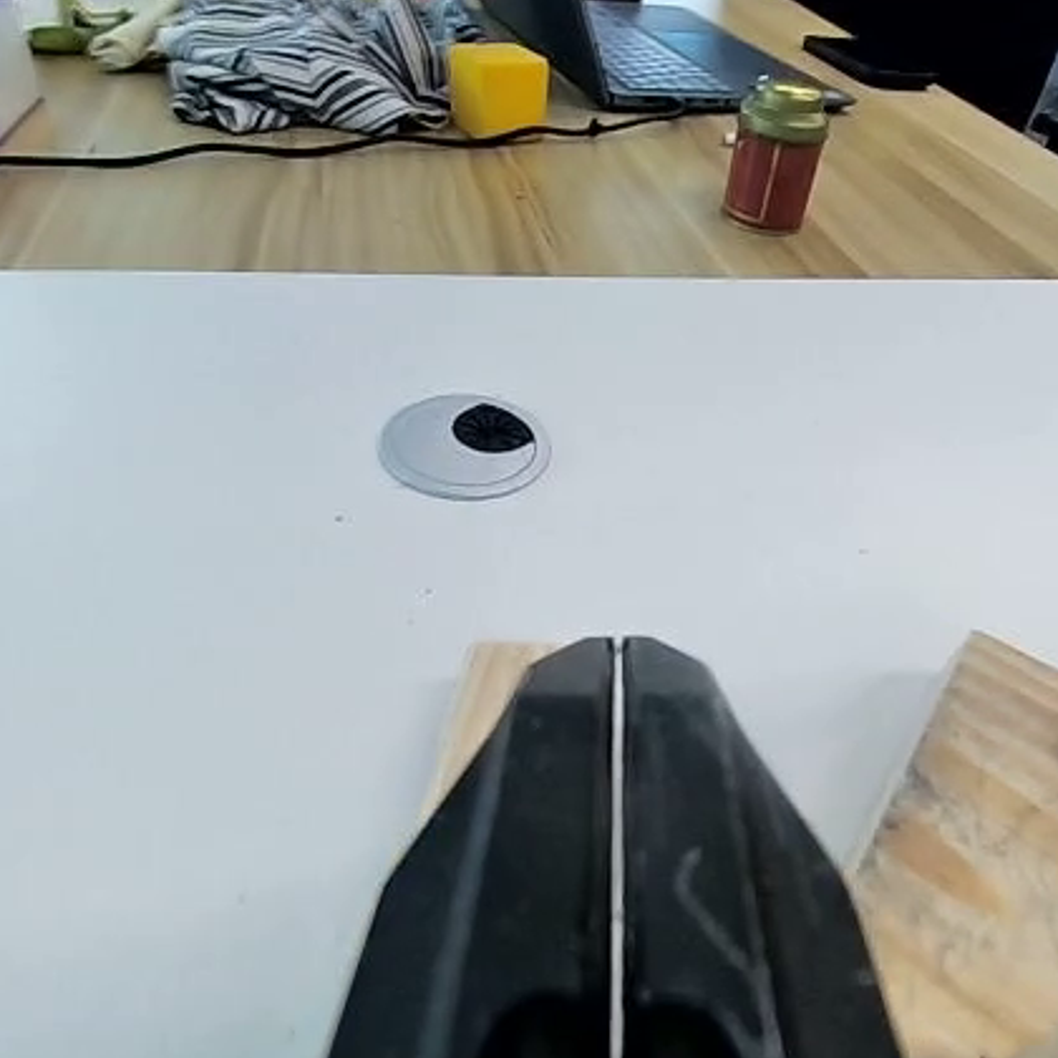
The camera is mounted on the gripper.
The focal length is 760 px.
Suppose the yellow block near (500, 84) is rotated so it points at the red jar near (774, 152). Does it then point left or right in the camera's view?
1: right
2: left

1: right

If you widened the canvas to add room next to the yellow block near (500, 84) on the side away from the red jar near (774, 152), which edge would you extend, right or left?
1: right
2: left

2: left

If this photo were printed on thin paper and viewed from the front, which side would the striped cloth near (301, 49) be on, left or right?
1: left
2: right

1: left

